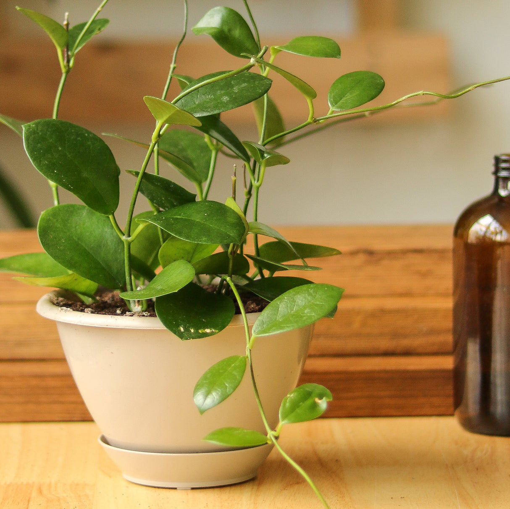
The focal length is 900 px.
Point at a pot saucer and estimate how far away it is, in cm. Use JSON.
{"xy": [187, 466], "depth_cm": 55.8}
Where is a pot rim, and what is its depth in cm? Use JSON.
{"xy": [111, 319], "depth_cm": 52.5}
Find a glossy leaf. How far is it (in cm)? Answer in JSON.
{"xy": [202, 223], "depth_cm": 49.3}
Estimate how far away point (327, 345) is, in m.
0.731
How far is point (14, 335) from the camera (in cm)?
72.1
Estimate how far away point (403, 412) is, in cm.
71.7
